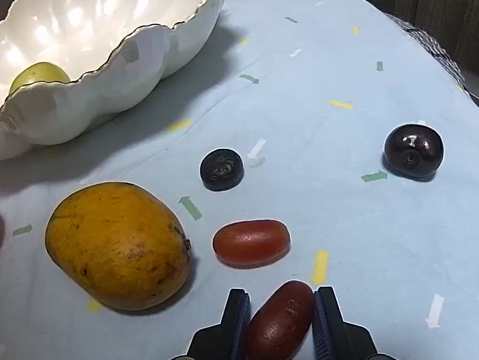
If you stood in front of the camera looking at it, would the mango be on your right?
yes

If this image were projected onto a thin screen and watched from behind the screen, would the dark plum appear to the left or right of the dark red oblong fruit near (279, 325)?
left

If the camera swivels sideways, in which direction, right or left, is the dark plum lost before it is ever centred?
left

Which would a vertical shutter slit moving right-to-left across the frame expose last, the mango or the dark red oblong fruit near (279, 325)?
the mango

